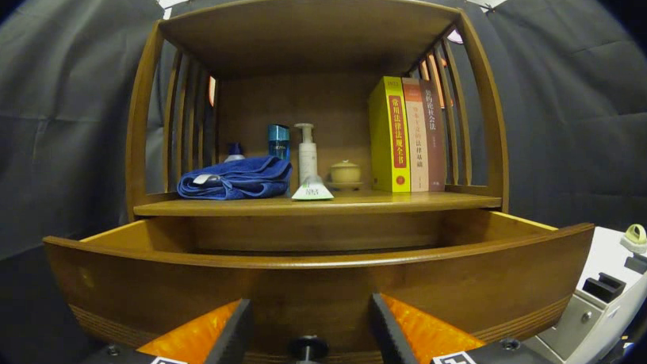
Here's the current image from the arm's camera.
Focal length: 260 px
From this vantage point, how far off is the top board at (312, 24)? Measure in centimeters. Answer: Approximately 44.4 centimeters.
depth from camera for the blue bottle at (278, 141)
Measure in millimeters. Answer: 626 millimeters or so.
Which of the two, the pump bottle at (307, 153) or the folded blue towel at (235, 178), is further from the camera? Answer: That would be the pump bottle.
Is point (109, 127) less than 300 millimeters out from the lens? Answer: no
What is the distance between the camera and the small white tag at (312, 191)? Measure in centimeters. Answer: Roughly 39.6 centimeters.
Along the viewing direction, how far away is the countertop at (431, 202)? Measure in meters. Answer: Approximately 0.327 meters.
